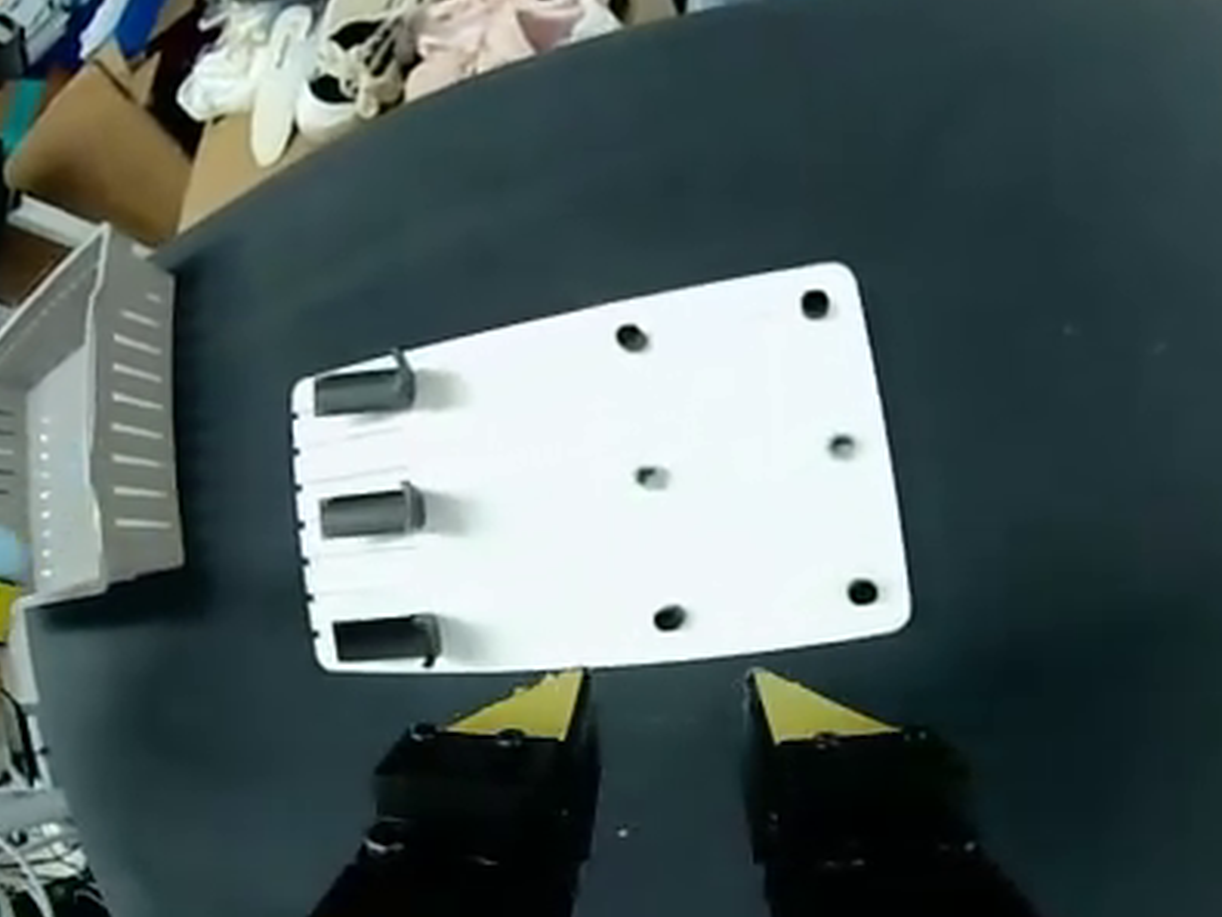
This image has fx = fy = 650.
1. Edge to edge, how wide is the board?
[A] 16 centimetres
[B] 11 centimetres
A
